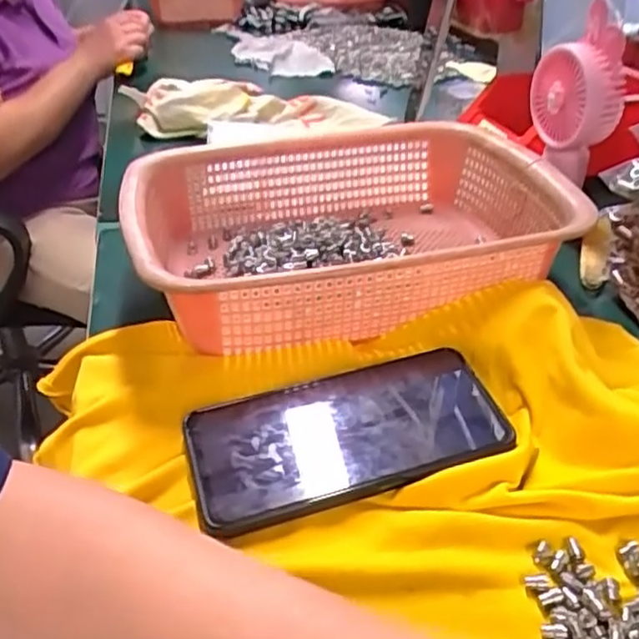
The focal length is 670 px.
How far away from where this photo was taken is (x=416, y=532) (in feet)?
1.026

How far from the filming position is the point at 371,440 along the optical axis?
13.44 inches

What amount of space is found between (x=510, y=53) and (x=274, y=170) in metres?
0.344

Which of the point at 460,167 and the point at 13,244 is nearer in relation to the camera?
the point at 460,167

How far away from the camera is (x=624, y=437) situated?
331mm

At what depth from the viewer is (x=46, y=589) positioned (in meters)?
0.215

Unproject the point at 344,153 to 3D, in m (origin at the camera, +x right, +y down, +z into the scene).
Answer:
(0.020, -0.134, 0.543)

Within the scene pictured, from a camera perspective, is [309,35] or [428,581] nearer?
[428,581]

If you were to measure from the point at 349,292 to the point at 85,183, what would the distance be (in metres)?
0.840

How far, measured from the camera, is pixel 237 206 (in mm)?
556

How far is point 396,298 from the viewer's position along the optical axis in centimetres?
40.1

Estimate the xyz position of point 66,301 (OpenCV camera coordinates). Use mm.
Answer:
(-385, -27, 1017)

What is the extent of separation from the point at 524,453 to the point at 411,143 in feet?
0.987

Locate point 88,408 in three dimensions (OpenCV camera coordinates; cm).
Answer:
(-12.9, 5.0, 37.6)

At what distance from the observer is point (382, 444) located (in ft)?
1.115

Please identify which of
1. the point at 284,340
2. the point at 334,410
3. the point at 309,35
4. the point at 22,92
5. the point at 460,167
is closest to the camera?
the point at 334,410

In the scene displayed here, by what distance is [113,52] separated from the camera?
3.207 feet

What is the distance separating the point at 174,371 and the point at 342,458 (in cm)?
12.0

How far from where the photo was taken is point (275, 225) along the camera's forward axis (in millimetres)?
545

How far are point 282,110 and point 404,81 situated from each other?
218mm

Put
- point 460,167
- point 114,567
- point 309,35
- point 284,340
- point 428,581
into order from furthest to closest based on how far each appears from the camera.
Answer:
1. point 309,35
2. point 460,167
3. point 284,340
4. point 428,581
5. point 114,567

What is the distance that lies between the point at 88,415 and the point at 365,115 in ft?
1.856

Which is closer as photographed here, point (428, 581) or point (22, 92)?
point (428, 581)
